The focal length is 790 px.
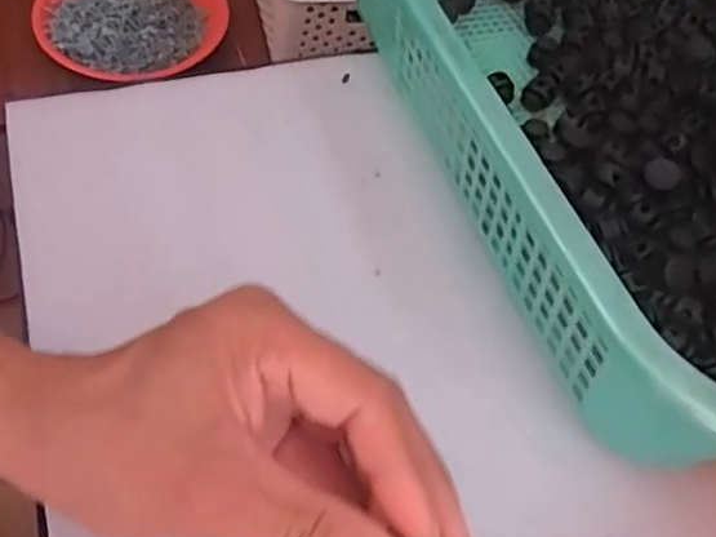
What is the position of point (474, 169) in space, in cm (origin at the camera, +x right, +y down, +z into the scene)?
(5.2, -4.8, 38.6)

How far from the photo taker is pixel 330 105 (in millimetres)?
462

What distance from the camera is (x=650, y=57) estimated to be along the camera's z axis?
49.5 centimetres

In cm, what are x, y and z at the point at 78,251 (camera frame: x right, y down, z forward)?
(-16.7, -1.0, 44.9)

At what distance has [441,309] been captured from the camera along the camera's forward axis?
1.290 ft

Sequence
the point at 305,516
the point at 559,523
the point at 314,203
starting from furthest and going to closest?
the point at 314,203 → the point at 559,523 → the point at 305,516

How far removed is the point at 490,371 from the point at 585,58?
210mm

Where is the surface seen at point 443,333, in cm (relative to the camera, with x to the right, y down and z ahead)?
(3.7, 2.8, 38.7)

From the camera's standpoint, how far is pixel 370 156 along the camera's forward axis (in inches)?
17.07

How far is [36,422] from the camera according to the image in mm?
234

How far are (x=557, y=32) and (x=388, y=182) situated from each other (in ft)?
0.534

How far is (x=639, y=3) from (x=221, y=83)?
277 millimetres

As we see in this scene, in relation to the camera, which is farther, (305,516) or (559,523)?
(559,523)

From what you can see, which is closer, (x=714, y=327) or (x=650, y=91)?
(x=714, y=327)

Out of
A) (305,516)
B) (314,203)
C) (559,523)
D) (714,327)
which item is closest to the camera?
(305,516)

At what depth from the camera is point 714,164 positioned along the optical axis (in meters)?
0.444

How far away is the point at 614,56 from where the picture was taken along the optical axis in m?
0.489

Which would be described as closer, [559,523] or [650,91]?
[559,523]

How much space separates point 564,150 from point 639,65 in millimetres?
94

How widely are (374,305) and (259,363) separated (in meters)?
0.170

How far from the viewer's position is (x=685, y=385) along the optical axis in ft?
0.895

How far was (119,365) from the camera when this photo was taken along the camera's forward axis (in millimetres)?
234

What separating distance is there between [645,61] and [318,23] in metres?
0.313
